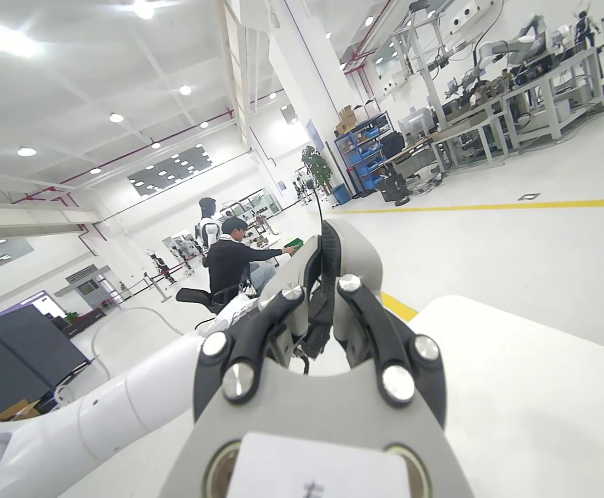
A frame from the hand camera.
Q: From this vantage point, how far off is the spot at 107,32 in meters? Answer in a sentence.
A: Relative to the camera, the spot at 107,32 sits at a depth of 3.40 m.
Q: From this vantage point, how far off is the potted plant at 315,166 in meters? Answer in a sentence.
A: Relative to the camera, the potted plant at 315,166 sits at a depth of 5.60 m.
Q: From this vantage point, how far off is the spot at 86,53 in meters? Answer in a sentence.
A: Relative to the camera, the spot at 86,53 sits at a depth of 3.46 m.
